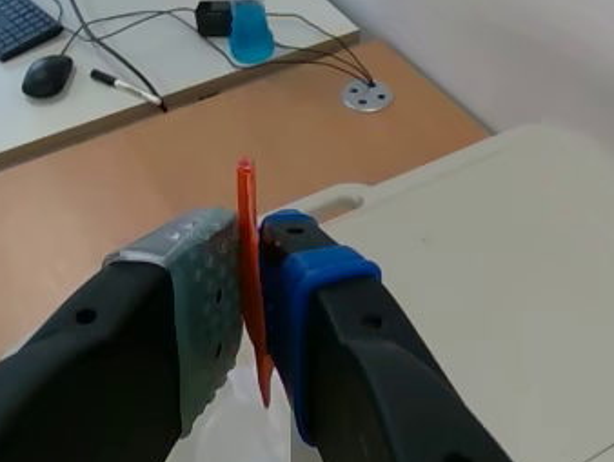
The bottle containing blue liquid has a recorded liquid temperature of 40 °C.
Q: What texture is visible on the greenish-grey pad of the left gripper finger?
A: The pad has a bumpy, dimpled texture.
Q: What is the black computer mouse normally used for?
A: Controlling a computer's cursor
Q: What's the depth of the thin orange handle at 251,261 in this frame in centimeters?
A: 12.6
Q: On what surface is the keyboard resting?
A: A white desk
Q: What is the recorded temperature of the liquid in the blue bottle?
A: The recorded temperature of the liquid is 40 °C.
